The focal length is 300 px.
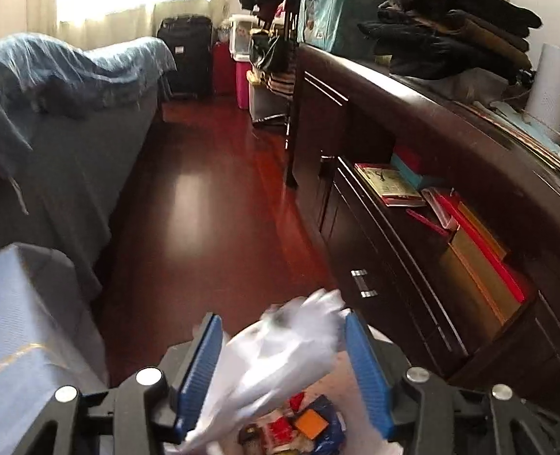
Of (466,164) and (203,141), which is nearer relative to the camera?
(466,164)

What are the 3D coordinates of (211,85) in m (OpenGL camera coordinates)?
(-0.587, 1.229, -2.312)

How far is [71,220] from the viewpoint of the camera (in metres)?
0.551

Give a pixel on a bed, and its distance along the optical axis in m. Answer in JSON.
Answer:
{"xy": [41, 124], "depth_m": 0.405}

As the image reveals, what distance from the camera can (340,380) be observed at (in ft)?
1.250

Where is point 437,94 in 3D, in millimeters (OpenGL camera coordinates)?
(281, 243, -446)

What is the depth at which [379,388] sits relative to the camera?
71 mm

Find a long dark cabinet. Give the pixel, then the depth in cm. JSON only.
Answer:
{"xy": [454, 235], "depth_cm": 55.1}

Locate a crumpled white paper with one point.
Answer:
(279, 357)

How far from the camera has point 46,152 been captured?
1.417ft

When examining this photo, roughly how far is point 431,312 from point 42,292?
0.597m

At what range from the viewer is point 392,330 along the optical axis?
0.563 meters

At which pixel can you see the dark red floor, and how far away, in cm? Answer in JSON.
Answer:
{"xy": [206, 192], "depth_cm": 126.8}

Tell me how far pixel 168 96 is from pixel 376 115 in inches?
63.98

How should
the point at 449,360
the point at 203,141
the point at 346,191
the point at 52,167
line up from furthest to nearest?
the point at 203,141 > the point at 346,191 > the point at 52,167 > the point at 449,360

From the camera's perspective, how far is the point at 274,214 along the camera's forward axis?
119.7 centimetres

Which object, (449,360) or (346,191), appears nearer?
(449,360)

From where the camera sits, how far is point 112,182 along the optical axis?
0.849 metres

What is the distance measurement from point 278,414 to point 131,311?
0.572 meters

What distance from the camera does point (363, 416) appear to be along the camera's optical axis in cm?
35.4

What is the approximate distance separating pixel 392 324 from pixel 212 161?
3.999 ft
